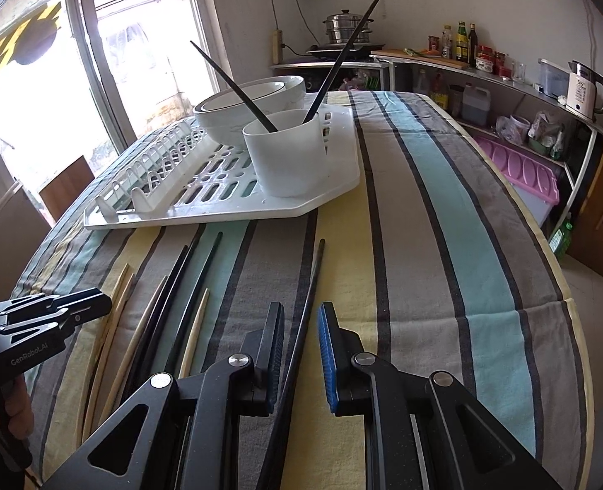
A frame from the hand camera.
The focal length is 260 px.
[request] what's the gap in depth from the spot at <167, 376> to the spot at <136, 320>
Measure in millimetres.
[reply] 102
[request] How far does the camera sit from the single black chopstick seen at <311, 296>, in millimetres?
[reply] 164
[request] What is the depth value of the spot at <464, 256>, in millimetres?
[reply] 166
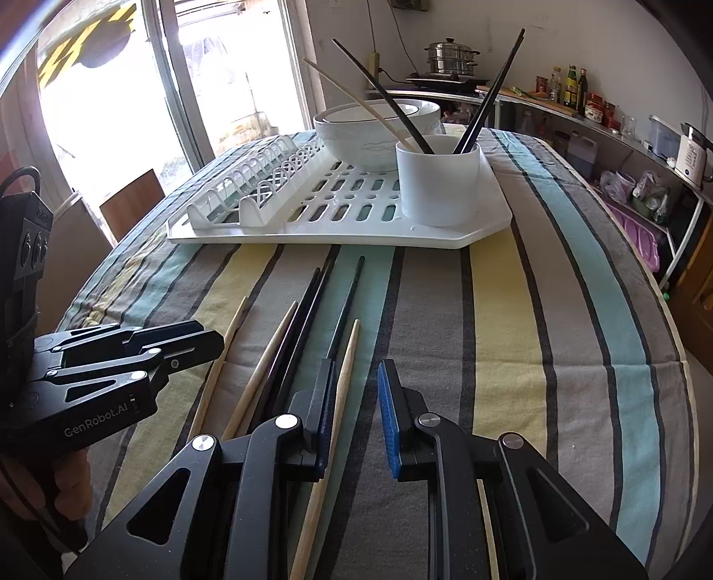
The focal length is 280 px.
[request] what's the gap in depth from the spot at <352, 524> to the spot at <148, 296>
Measure in millimetres.
[reply] 132
[request] How far does the camera sit from the white utensil cup seen at <439, 183>, in millimetres?
[reply] 181
[request] What is the depth value of the spot at <475, 433>, in millimetres?
[reply] 117
